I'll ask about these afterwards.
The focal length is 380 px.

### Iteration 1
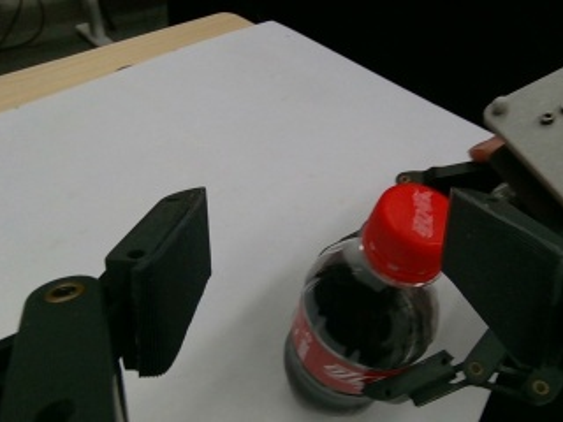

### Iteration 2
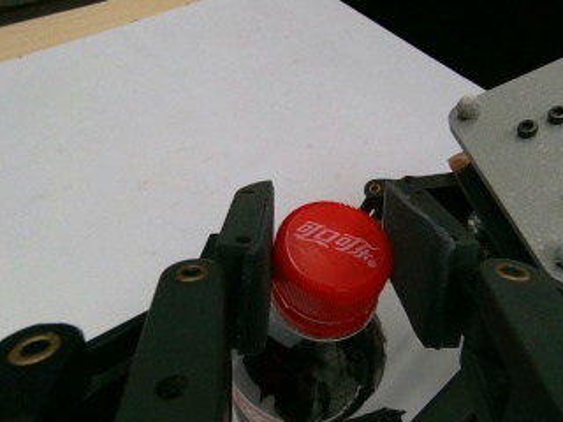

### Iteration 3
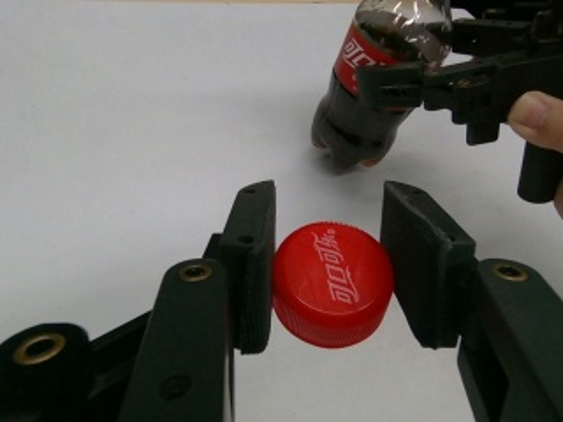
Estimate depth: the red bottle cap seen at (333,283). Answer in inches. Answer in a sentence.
Seen from the camera, the red bottle cap seen at (333,283) lies at a depth of 3.4 inches.
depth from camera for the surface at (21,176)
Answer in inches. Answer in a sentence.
The range from the camera to the surface at (21,176) is 9.5 inches.
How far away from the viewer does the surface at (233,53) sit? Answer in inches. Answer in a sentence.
The camera's distance to the surface at (233,53) comes out to 14.2 inches.
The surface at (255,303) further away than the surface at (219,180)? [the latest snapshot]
No.
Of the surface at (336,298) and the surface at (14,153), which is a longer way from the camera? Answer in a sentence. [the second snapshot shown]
Between the surface at (336,298) and the surface at (14,153), the more distant from the lens is the surface at (14,153).
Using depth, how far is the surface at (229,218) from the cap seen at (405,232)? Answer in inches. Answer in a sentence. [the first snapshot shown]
The direct distance between the surface at (229,218) and the cap seen at (405,232) works out to 9.3 inches.
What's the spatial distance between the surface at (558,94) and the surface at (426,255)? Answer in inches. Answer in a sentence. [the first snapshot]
Measured point to point, the surface at (558,94) and the surface at (426,255) are 2.9 inches apart.
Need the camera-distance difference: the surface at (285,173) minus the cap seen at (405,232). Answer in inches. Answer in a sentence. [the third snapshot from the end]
The offset in depth of the surface at (285,173) relative to the cap seen at (405,232) is 10.6 inches.
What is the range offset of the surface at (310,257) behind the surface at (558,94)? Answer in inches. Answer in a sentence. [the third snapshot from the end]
The extra depth of the surface at (310,257) over the surface at (558,94) is 7.8 inches.
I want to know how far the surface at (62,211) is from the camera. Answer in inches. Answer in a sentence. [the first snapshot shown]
The surface at (62,211) has a depth from the camera of 12.8 inches.
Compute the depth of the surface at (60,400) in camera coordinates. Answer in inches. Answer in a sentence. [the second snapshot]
The range from the camera to the surface at (60,400) is 2.1 inches.
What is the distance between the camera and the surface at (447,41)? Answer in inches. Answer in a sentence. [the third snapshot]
The camera's distance to the surface at (447,41) comes out to 8.7 inches.
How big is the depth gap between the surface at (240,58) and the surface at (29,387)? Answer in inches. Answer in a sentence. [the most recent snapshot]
Subtracting the depth of the surface at (29,387) from that of the surface at (240,58) gives 12.1 inches.
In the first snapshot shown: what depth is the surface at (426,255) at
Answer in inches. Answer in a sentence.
The surface at (426,255) has a depth from the camera of 4.7 inches.
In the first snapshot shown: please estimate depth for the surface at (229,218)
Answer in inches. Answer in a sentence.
Relative to the camera, the surface at (229,218) sits at a depth of 13.4 inches.
